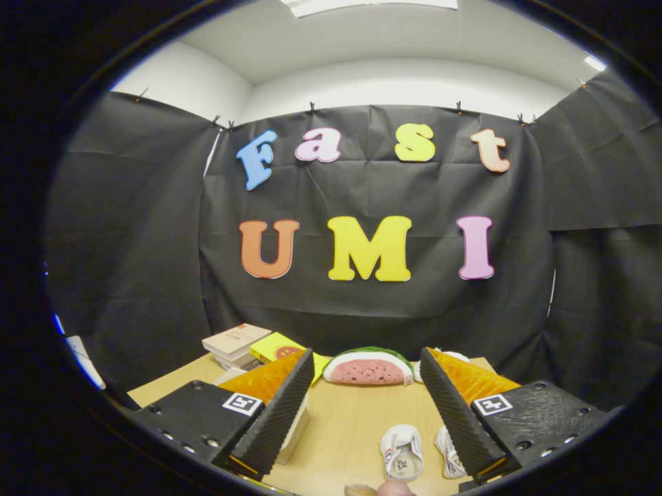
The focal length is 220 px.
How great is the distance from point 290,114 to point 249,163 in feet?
1.39

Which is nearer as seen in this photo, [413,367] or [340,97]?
[413,367]

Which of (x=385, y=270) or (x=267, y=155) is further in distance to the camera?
(x=267, y=155)

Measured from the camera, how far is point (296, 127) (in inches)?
42.91

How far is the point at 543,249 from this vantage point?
0.69m

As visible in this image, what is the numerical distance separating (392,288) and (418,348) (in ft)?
1.11

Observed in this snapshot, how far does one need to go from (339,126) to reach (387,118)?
256mm

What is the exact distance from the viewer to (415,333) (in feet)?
2.75

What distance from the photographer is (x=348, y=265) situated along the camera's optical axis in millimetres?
947

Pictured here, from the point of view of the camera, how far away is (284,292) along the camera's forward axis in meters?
1.00

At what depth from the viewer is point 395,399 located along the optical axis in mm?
494

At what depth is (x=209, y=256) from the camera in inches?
42.70

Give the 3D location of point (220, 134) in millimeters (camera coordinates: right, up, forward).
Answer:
(-827, 886, 1203)

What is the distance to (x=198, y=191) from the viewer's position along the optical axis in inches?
43.61

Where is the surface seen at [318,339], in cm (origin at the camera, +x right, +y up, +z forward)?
(-7.5, -47.6, 93.5)

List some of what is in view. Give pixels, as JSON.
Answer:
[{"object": "wooden table", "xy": [348, 420]}]

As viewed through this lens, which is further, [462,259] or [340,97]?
[340,97]

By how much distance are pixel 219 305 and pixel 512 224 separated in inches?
60.85
